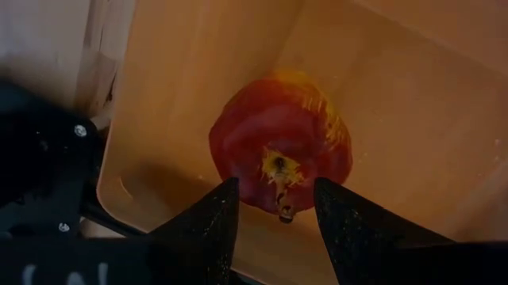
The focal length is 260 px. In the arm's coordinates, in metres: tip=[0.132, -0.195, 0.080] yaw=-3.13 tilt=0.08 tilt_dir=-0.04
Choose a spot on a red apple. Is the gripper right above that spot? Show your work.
Red apple: at (279, 135)
Spot straight below the gripper: (279, 177)
Gap right in the image ≈ 0.000 m
Gap up in the image ≈ 0.021 m
Image right, in the arm's axes = (cos(yaw), sin(yaw)) = (cos(-3.13), sin(-3.13)) = (-1.000, -0.012)
Image up, in the arm's axes = (-sin(yaw), cos(yaw)) = (0.012, -1.000)
Move = gap right · image right + gap up · image up = 0.000 · (-1.000, -0.012) + 0.021 · (0.012, -1.000) = (0.000, -0.021) m
Goal = tip + move = (0.132, -0.195) + (0.000, -0.021) = (0.132, -0.216) m
Length of the move = √(0.000² + (-0.021)²) = 0.021 m
Lined up (within 0.02 m)? 0.021 ≥ 0.02, so no
